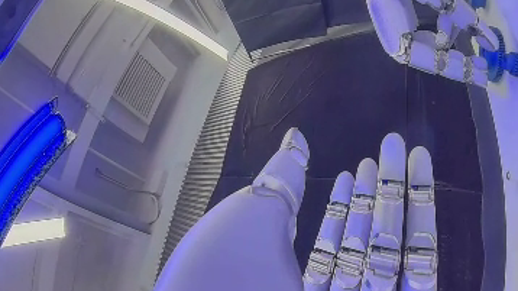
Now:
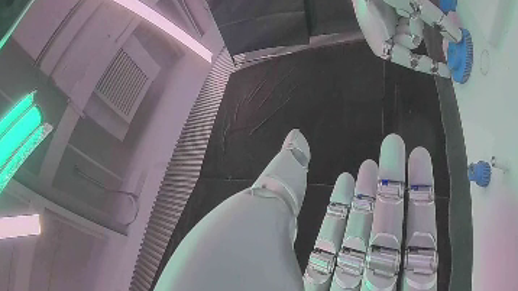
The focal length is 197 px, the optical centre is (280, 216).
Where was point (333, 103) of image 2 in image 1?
[354, 96]
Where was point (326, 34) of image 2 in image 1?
[344, 24]
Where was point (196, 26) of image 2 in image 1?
[210, 25]
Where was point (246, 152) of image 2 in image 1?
[268, 149]
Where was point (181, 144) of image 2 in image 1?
[201, 142]
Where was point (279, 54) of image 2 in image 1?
[297, 47]
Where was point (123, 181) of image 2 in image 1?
[145, 181]
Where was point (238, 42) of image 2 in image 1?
[254, 38]
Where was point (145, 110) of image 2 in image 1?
[164, 111]
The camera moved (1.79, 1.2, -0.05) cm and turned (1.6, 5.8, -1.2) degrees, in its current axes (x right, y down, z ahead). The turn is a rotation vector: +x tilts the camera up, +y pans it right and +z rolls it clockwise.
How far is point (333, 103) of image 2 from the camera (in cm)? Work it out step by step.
Match in image 1: (354, 96)
Lens distortion: too large to triangulate
Depth by eye ≈ 85.4 cm
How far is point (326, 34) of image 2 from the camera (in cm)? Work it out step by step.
Match in image 1: (344, 24)
Lens distortion: too large to triangulate
Depth by eye ≈ 103.1 cm
